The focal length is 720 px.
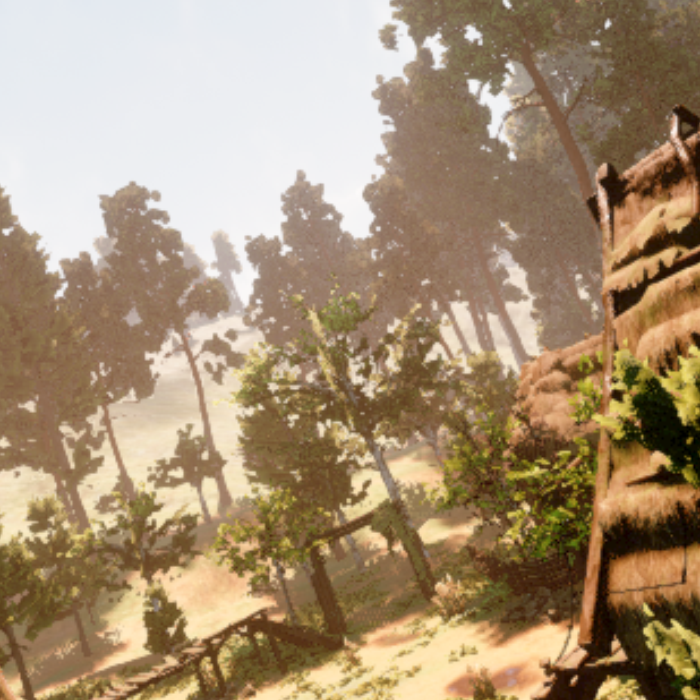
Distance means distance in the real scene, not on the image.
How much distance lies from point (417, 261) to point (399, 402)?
30205 mm

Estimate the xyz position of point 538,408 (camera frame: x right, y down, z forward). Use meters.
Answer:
(6.12, 1.80, 24.15)

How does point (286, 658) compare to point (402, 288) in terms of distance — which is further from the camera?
point (402, 288)

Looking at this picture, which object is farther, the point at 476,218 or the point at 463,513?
the point at 476,218

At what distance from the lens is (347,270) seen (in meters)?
71.1

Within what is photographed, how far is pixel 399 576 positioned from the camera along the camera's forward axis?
33486 mm

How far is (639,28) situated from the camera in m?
56.1

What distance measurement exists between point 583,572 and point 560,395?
31.2 ft

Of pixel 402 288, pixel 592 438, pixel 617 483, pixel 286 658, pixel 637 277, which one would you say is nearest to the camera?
pixel 617 483

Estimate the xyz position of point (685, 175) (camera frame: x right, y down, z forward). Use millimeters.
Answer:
(4357, -2310, 9386)

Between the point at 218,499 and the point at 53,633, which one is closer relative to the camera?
the point at 53,633

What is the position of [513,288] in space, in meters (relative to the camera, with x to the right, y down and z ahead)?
(17.79, -7.05, 79.58)

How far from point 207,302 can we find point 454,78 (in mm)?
28510

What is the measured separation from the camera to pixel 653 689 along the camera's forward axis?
7491 millimetres

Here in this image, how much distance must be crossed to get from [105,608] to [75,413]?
50.5ft

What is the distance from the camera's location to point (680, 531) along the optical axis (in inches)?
272

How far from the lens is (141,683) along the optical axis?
21.7 meters

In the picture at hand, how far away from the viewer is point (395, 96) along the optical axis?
73187 millimetres

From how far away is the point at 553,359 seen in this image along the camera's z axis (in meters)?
24.9

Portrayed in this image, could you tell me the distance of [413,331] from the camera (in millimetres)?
36753

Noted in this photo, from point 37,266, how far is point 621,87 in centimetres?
4859

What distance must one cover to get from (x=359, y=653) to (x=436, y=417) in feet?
91.9

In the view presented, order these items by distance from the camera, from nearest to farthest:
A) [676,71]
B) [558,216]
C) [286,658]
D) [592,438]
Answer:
[592,438] < [286,658] < [676,71] < [558,216]
